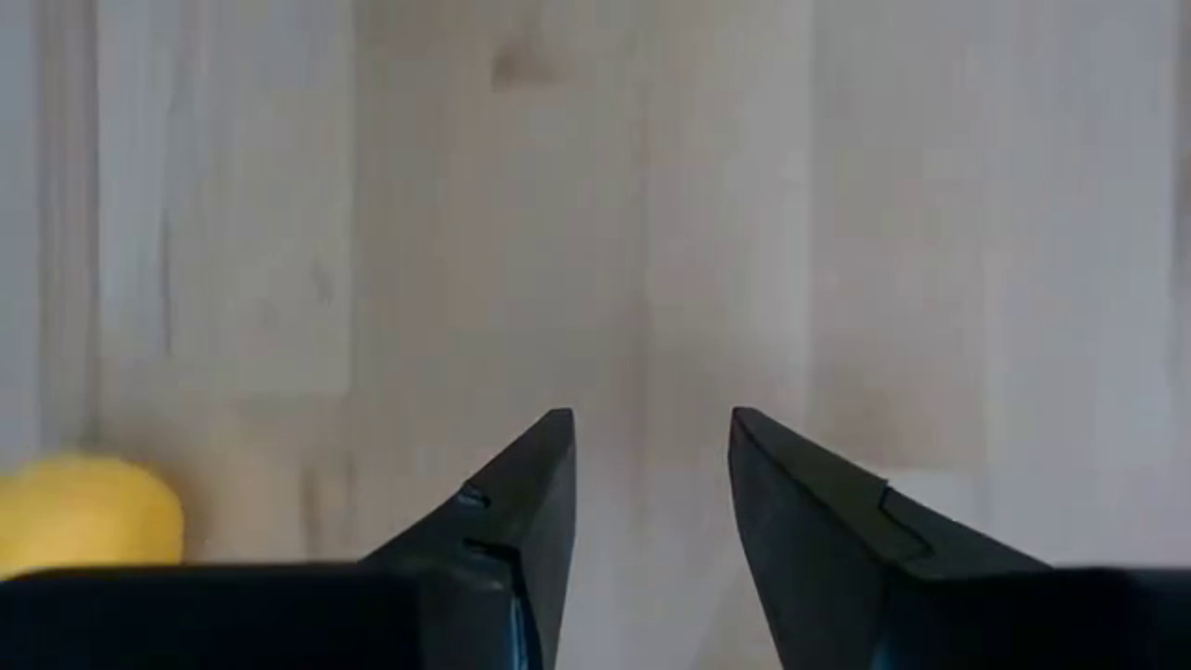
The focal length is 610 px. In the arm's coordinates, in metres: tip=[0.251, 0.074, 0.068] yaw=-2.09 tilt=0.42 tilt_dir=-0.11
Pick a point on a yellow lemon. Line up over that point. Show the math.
Yellow lemon: pixel (88, 509)
Spot straight below the gripper: (672, 405)
Gap right in the picture ≈ -0.150 m
Gap up in the picture ≈ -0.027 m
Picture right, in the arm's axes = (cos(yaw), sin(yaw)) = (cos(-2.09), sin(-2.09)) = (-0.496, -0.868)
Picture up, in the arm's axes = (-sin(yaw), cos(yaw)) = (0.868, -0.496)
Move = gap right · picture right + gap up · picture up = -0.150 · (-0.496, -0.868) + (-0.027) · (0.868, -0.496) = (0.051, 0.144) m
Target = tip + move = (0.251, 0.074) + (0.051, 0.144) = (0.302, 0.218) m
Length of the move = √(0.051² + 0.144²) = 0.153 m
Lined up before the move (within 0.02 m)? 0.153 ≥ 0.02, so no
